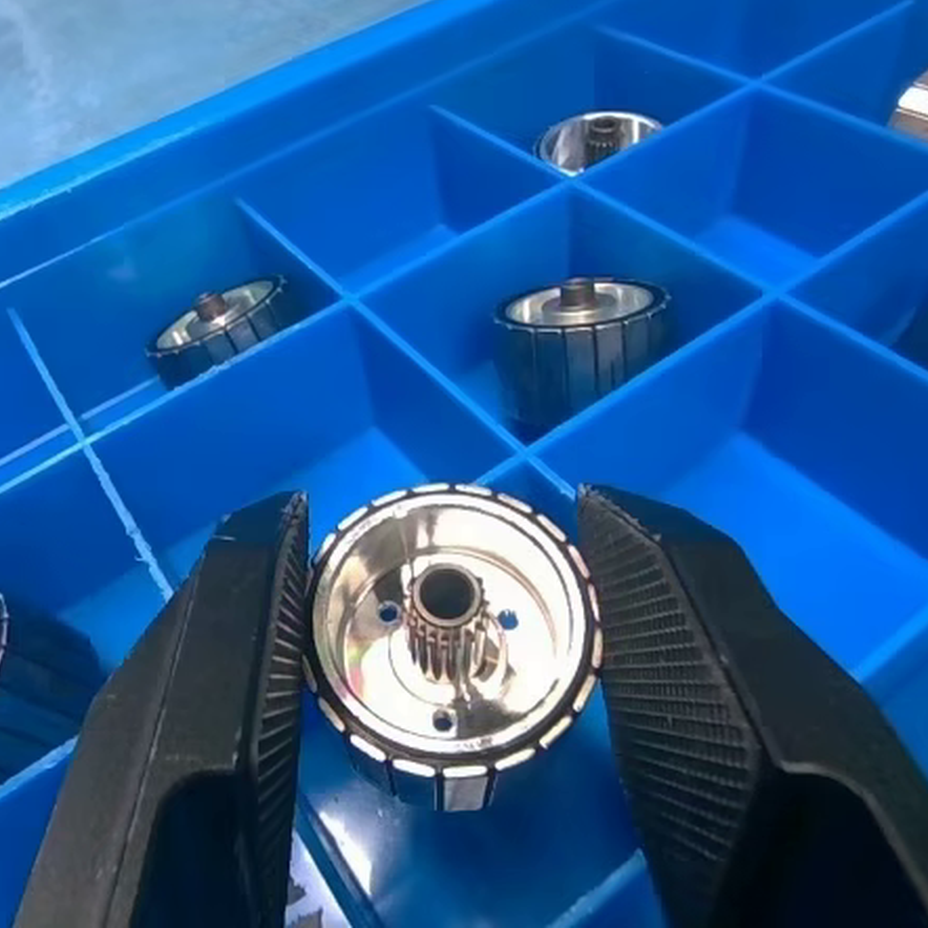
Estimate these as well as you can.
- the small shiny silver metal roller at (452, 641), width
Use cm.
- ~3.5cm
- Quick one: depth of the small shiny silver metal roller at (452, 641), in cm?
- ~9.2cm
